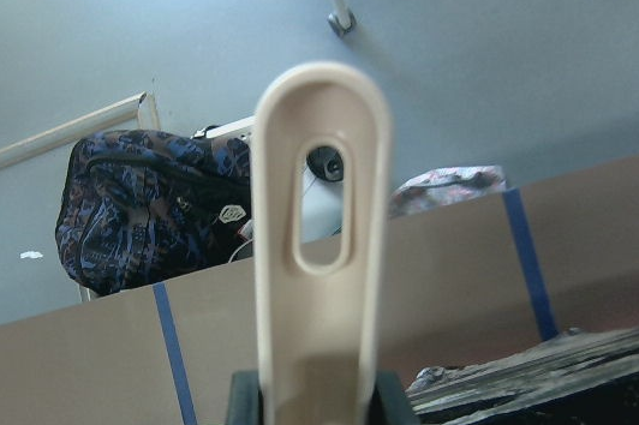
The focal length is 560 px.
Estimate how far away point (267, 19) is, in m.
1.333
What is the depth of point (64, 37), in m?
1.492
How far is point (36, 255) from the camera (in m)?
1.468
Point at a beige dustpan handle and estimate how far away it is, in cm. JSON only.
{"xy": [316, 311], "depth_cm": 14.6}
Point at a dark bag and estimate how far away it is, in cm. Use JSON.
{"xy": [155, 203], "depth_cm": 102.6}
